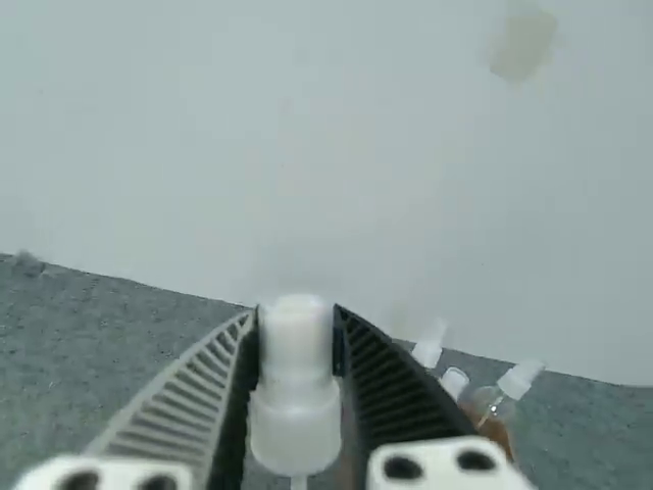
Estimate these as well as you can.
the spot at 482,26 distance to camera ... 40 cm.
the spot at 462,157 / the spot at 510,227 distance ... 10 cm.
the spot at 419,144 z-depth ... 46 cm.
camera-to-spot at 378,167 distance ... 47 cm.
